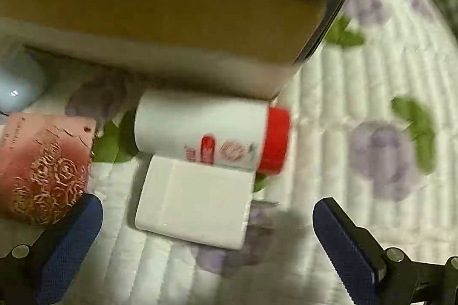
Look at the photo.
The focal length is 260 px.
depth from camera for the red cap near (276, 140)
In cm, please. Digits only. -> 11.8
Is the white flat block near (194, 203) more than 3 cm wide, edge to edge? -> yes
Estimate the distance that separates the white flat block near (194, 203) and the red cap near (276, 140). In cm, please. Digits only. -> 4.8
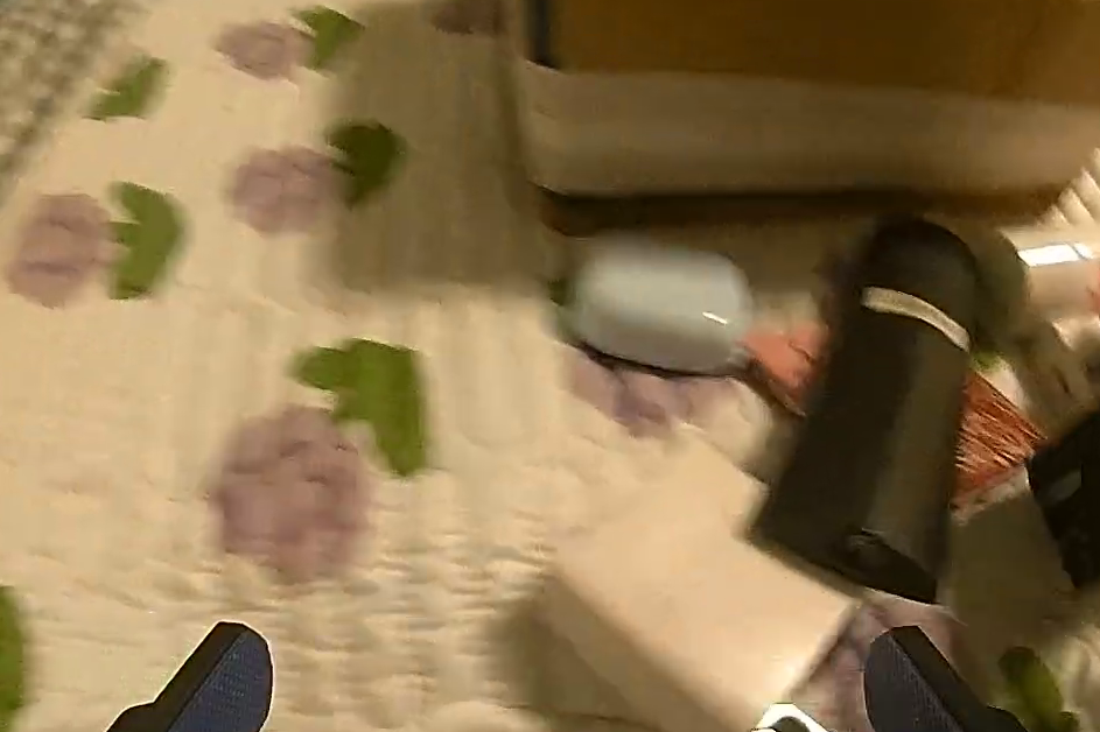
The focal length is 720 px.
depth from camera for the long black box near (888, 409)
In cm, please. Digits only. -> 15.3
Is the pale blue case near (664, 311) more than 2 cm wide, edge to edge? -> yes
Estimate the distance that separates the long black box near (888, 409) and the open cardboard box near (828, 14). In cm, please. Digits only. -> 10.1
